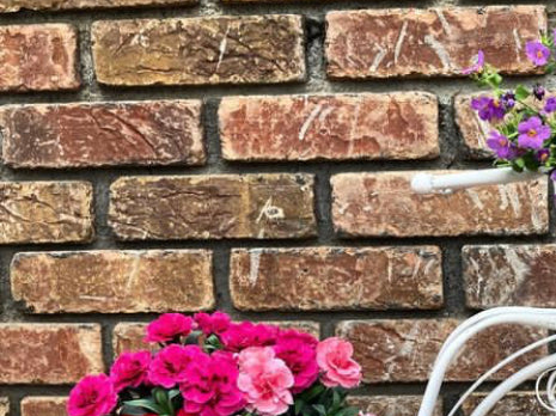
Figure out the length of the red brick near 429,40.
0.19 m.

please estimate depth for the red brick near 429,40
1.27 m.

